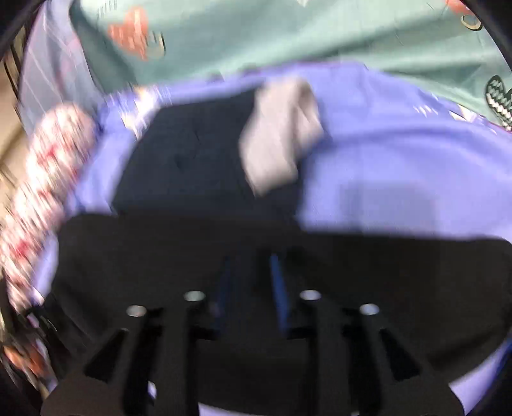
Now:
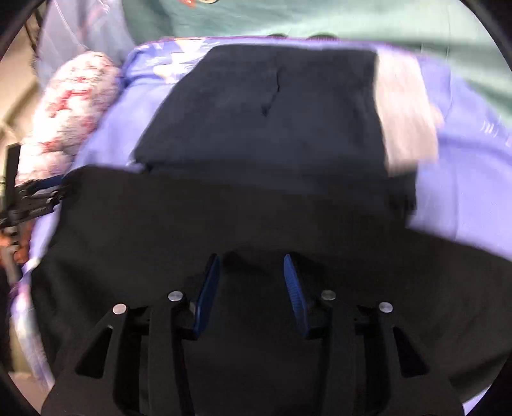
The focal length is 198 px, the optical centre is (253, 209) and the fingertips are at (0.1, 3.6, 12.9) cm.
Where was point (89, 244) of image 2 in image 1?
[85, 276]
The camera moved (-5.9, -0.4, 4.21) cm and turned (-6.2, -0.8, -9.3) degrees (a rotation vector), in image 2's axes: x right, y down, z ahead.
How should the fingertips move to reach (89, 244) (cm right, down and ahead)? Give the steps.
Match in image 1: (85, 276)
Lens distortion: too large to triangulate
Depth by eye ≈ 17.5 cm
Right of the camera ≈ -20.1 cm
Down from the camera ≈ 4.2 cm
From the fingertips = (right, down, depth) - fingertips = (-20.1, 4.2, 17.5) - (0.1, 3.6, 12.9) = (-20.2, 0.6, 4.6) cm
Between the fingers? no
